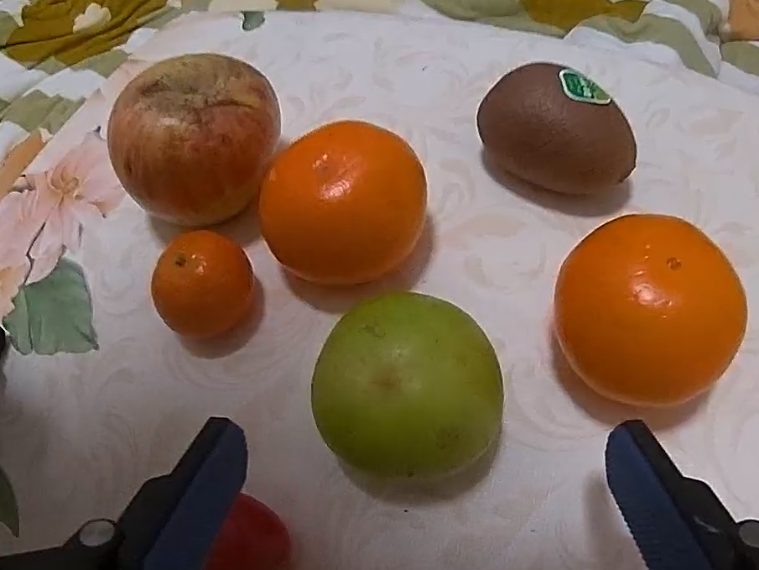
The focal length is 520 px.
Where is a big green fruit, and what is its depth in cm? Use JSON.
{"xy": [405, 389], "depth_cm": 11.7}
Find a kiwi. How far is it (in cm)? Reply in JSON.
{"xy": [549, 128], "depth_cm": 17.4}
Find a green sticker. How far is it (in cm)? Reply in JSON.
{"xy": [578, 86], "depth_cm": 17.5}
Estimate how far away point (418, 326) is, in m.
0.124
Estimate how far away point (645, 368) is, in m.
0.125
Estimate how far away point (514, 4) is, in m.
0.580
